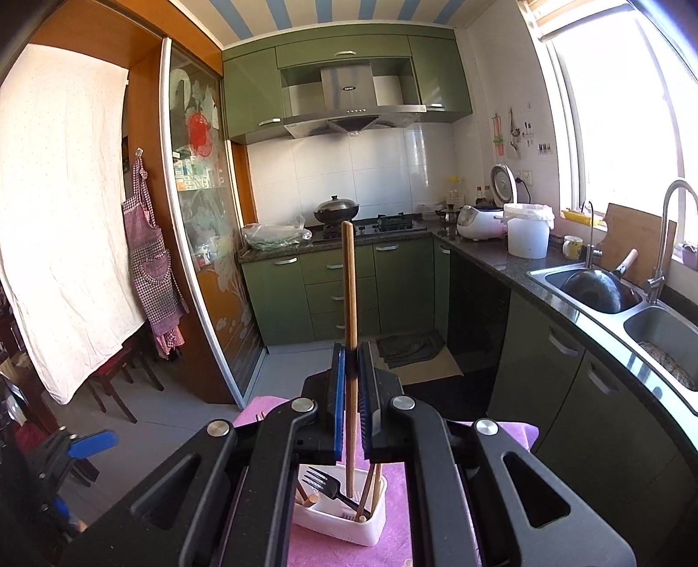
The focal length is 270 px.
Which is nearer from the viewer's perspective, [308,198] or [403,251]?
[403,251]

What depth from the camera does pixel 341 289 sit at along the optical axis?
1807 millimetres

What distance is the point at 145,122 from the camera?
2.819 ft

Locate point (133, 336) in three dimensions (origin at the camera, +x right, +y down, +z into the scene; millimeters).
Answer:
(-1582, 363, 1513)

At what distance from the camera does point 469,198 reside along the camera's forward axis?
74.28 inches

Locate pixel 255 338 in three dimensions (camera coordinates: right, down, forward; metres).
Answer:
(-0.673, 0.374, 1.886)

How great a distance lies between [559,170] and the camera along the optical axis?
953mm

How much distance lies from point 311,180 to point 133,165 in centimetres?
139.3

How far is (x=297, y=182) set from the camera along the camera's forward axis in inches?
80.54

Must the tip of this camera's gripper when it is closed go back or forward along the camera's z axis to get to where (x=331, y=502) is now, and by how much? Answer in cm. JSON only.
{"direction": "forward", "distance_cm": 10.4}

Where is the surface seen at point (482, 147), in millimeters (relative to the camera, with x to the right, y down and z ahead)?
(976, -1010, 1558)

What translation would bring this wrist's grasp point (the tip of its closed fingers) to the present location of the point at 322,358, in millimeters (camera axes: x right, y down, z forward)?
(-175, 473, 1774)

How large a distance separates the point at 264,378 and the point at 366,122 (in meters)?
1.94

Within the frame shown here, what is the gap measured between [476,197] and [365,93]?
111.1 centimetres

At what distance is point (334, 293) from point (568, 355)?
57.62 inches

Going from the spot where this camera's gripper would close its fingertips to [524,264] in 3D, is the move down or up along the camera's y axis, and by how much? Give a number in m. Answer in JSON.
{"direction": "up", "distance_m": 0.134}

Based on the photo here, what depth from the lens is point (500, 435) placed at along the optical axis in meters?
0.06

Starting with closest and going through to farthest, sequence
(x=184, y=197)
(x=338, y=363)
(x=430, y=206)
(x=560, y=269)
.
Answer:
1. (x=338, y=363)
2. (x=560, y=269)
3. (x=184, y=197)
4. (x=430, y=206)

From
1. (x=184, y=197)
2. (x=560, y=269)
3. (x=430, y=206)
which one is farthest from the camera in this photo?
(x=430, y=206)

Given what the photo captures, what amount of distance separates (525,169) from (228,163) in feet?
6.44

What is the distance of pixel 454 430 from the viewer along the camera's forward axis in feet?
0.24

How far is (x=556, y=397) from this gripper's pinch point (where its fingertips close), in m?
0.82

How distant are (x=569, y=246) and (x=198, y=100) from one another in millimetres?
2131

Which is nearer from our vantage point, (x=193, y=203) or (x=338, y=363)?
(x=338, y=363)

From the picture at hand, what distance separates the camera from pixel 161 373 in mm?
1824

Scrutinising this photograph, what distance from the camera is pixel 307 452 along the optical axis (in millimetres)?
69

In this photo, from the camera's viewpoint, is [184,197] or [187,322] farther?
[187,322]
